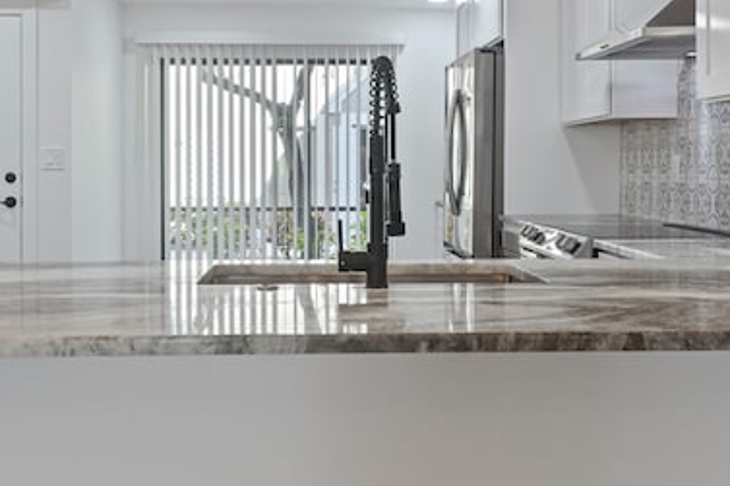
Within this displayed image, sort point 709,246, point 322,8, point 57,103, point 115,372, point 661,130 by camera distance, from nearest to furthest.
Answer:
point 115,372, point 709,246, point 661,130, point 57,103, point 322,8

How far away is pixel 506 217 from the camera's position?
443 centimetres

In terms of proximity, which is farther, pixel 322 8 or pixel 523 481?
pixel 322 8

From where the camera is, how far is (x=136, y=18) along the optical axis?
6.22 m

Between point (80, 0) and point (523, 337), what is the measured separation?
179 inches

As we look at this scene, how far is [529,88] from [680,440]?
304cm

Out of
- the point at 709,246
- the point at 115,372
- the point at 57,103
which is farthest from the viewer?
the point at 57,103

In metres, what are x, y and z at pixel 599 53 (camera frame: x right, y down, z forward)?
(0.90, -0.73, 3.29)

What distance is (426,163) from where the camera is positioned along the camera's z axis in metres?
6.43

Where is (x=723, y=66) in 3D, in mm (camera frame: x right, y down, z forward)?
(1103, -545, 2666)

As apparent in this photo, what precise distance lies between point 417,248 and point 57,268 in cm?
480

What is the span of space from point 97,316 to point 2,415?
13.0 inches

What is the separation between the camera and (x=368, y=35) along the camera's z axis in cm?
627

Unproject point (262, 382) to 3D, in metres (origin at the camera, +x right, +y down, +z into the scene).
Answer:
(-0.18, 0.24, 1.52)

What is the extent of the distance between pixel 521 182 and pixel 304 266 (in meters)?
2.50

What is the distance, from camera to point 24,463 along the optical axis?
150cm

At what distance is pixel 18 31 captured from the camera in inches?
193

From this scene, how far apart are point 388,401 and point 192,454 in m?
0.35

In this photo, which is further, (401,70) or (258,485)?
(401,70)

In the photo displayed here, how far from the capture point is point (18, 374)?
58.4 inches

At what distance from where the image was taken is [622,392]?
1.56 meters

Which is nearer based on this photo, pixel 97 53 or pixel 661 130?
pixel 661 130

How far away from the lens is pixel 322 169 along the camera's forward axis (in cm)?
633
